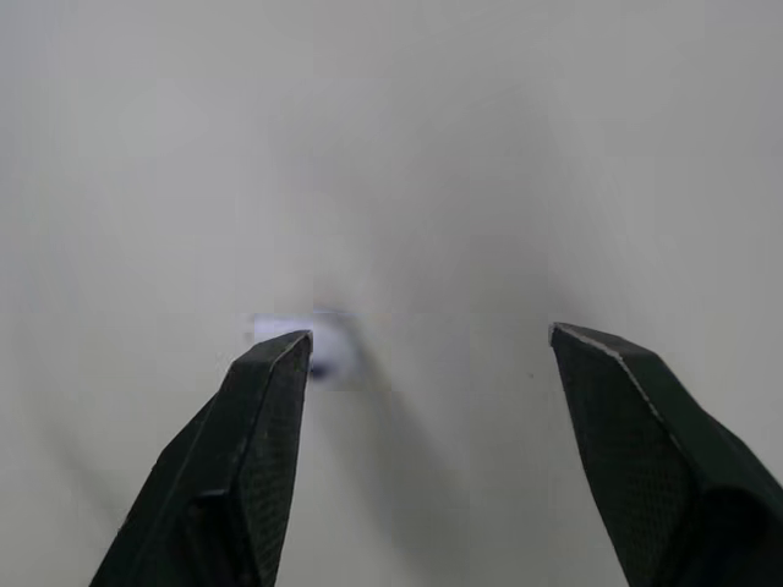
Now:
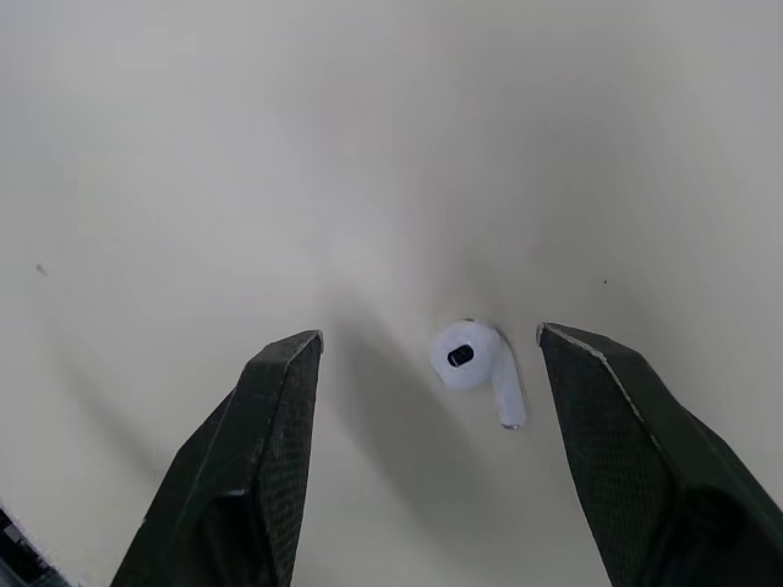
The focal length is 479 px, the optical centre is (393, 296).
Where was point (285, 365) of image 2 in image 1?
on the gripper
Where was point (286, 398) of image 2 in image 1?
on the gripper
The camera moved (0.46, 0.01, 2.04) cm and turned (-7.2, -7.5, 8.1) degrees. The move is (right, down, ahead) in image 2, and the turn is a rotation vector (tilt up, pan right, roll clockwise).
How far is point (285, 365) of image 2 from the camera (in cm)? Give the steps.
Match in image 1: it moves with the camera, so can't triangulate
Estimated depth ≈ 7.6 cm
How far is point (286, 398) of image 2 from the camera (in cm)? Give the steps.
Match in image 1: it moves with the camera, so can't triangulate
Estimated depth ≈ 7.3 cm
